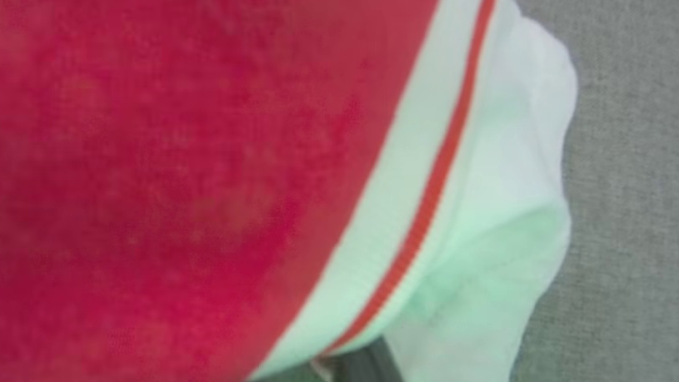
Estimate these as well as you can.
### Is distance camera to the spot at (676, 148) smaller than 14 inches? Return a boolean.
true

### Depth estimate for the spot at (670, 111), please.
roughly 6.0 inches

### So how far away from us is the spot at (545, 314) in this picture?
roughly 4.9 inches

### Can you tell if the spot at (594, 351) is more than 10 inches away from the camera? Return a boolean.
false

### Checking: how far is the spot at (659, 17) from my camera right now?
roughly 6.2 inches

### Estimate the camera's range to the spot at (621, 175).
roughly 5.5 inches

